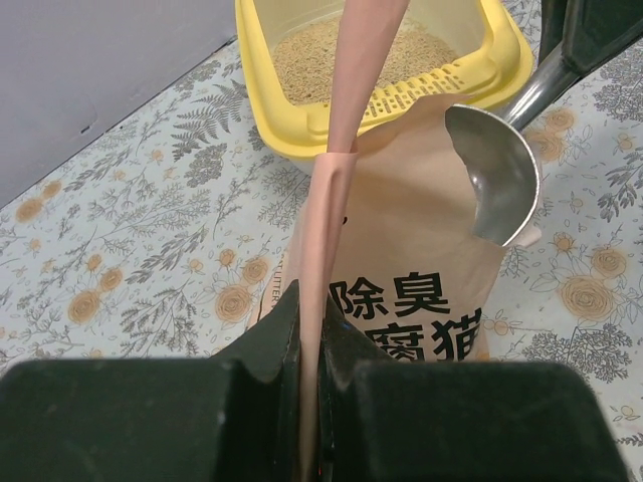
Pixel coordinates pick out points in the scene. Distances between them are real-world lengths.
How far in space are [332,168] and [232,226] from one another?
0.368 metres

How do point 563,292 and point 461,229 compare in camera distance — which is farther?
point 563,292

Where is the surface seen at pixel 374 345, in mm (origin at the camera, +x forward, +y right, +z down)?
(87, 13, 22)

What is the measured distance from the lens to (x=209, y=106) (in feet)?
1.844

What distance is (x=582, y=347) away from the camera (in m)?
0.321

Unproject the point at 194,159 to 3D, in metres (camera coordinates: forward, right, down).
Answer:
(0.519, -0.157, -0.113)

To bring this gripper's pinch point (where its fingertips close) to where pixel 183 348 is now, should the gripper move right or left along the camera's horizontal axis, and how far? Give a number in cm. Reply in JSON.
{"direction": "left", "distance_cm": 13.0}

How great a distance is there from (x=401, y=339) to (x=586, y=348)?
0.789ft

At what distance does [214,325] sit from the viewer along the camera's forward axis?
15.74 inches

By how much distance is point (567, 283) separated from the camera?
34.7 cm

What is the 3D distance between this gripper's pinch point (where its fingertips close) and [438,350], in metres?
0.069

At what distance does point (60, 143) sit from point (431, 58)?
542 millimetres

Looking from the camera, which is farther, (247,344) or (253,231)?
(253,231)

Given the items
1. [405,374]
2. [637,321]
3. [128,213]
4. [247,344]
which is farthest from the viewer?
[128,213]

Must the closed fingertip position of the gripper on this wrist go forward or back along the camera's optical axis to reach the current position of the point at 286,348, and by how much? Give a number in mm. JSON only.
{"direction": "back", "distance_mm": 65}

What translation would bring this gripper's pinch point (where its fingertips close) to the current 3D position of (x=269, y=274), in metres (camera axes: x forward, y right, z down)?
(0.265, -0.045, 0.013)

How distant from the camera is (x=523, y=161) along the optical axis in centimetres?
19.1

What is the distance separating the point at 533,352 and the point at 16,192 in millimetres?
687

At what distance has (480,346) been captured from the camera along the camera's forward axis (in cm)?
33.7

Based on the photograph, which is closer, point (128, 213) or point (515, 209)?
point (515, 209)

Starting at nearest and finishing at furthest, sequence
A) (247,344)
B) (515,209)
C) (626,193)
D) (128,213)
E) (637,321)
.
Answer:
(247,344), (515,209), (637,321), (626,193), (128,213)

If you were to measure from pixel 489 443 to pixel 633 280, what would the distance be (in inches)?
15.92

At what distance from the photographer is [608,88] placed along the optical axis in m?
0.434

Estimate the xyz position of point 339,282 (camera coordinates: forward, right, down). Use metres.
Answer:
(0.157, 0.010, 0.015)

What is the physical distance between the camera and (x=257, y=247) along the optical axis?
1.419ft

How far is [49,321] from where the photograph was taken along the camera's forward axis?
0.446m

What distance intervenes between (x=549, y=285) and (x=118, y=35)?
0.622 meters
